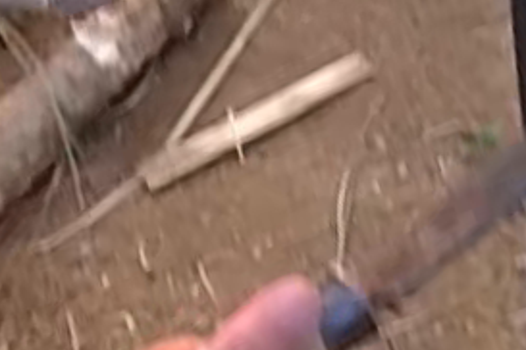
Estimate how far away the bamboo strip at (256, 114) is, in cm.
105.2
